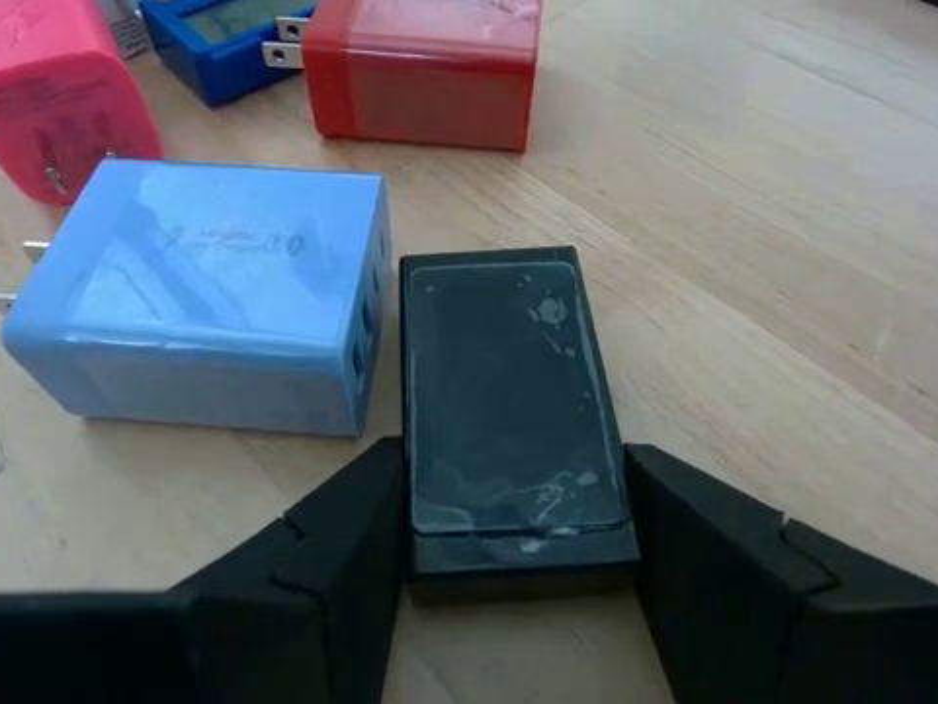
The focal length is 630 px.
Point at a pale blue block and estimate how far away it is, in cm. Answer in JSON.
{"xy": [202, 294], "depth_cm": 9.4}
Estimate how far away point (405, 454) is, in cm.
9.3
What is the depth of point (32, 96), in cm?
12.0
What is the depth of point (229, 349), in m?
0.090
